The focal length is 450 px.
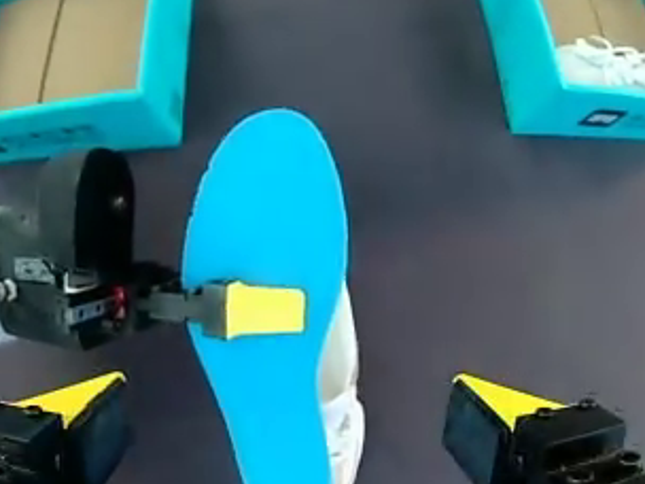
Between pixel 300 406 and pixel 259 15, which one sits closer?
pixel 300 406

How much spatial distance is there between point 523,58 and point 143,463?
66.2 centimetres

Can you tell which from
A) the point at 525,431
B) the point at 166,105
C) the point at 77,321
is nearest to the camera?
the point at 525,431

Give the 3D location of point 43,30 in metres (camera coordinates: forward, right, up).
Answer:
(0.516, -0.412, 0.313)

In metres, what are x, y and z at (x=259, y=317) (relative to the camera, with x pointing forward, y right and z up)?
(0.218, -0.031, -0.037)

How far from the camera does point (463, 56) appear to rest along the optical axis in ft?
1.75

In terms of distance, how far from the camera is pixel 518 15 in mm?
443

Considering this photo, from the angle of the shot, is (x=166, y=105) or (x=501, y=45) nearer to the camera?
(x=166, y=105)

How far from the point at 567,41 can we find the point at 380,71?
0.989ft

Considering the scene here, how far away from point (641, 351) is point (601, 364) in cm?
7.9

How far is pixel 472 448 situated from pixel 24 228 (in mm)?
245

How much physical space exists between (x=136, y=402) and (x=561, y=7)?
80.5cm

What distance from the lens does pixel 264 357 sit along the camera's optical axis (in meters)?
0.24

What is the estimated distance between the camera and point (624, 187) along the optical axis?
0.52m

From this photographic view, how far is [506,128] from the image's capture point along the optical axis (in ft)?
1.72

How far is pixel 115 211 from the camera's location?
0.23m

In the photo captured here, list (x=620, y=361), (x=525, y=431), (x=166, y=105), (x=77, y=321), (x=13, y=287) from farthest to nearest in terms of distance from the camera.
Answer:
(x=620, y=361)
(x=166, y=105)
(x=13, y=287)
(x=77, y=321)
(x=525, y=431)

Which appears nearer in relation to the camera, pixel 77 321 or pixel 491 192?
pixel 77 321

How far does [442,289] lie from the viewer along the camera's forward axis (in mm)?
499

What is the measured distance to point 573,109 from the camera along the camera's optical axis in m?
0.44

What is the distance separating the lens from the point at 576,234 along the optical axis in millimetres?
512

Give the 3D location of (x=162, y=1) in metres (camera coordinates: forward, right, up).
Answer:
(0.405, -0.168, 0.257)

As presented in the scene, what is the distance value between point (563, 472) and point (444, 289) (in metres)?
0.44
